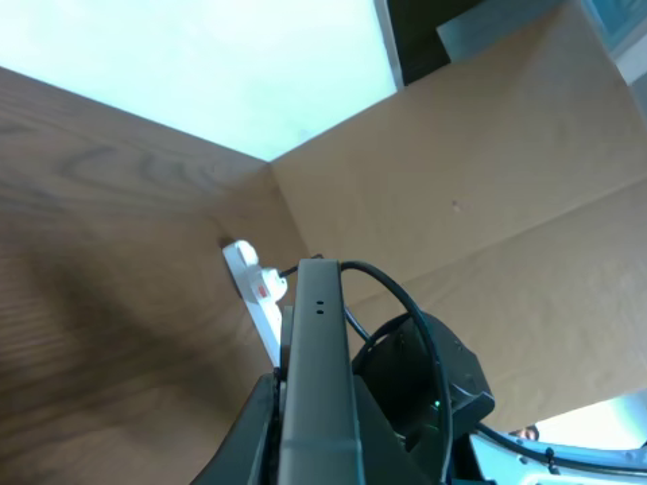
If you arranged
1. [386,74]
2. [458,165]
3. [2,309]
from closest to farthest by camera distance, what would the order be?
[2,309]
[386,74]
[458,165]

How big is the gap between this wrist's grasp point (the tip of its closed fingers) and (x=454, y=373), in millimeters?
164

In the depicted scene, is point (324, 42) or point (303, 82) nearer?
point (324, 42)

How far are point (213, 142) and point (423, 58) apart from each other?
0.515 m

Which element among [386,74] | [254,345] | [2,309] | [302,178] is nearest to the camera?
[2,309]

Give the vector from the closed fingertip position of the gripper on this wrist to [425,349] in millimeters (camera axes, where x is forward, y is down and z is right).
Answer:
(136, 23, 54)

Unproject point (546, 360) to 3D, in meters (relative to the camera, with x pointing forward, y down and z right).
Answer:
(0.943, 0.256, 0.484)

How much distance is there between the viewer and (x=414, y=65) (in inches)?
38.44

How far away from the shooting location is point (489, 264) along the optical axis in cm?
97.0

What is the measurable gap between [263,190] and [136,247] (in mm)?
515

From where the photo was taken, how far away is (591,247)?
916 mm

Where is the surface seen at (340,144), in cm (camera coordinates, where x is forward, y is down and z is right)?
(105.7, -23.5, 4.0)

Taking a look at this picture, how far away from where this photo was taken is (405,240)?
101.9 centimetres

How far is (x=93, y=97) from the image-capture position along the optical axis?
531 millimetres

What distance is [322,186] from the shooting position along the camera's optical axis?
1.070 meters

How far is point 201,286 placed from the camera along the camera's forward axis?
1.886 feet

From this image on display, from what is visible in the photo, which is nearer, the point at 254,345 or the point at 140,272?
the point at 140,272

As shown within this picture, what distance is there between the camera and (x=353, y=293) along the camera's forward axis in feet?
3.532

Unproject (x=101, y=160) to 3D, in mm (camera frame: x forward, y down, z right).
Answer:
(494, -92, -251)

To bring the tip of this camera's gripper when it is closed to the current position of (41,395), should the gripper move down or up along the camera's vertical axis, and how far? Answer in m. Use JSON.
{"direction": "down", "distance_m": 0.077}

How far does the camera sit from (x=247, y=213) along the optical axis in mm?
828

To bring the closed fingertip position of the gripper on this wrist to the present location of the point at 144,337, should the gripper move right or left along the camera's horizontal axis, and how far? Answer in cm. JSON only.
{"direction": "left", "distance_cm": 17.8}

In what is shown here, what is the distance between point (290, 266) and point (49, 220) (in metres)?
0.571

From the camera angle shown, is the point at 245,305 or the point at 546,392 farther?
the point at 546,392

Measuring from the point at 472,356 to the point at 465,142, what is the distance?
800 mm

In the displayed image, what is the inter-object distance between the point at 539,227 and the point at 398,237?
30.5 cm

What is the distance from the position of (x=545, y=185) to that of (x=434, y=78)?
0.341 m
